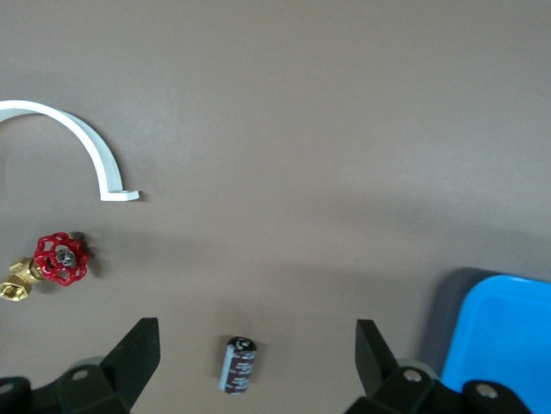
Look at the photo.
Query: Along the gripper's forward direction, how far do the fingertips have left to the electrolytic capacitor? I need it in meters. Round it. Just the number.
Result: 0.15
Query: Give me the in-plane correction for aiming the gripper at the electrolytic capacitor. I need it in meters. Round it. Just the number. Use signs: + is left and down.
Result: [0.03, 0.10]
